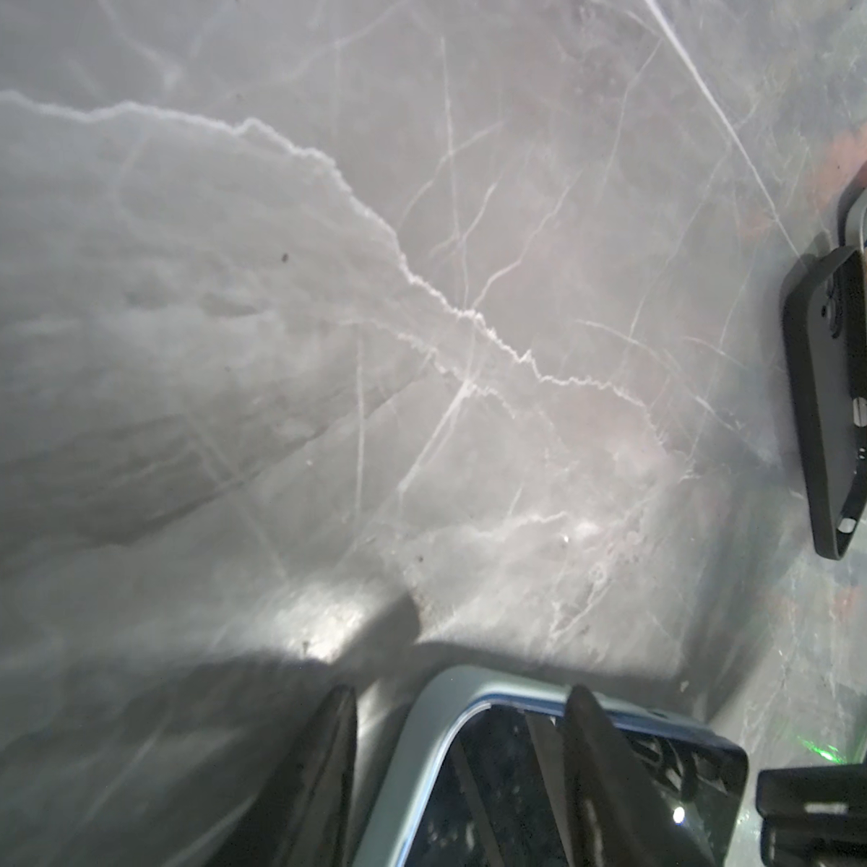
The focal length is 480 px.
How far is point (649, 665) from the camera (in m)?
0.17
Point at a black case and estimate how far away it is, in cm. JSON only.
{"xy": [825, 305], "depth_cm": 23.8}
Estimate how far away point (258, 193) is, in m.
0.08
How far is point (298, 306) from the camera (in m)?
0.09
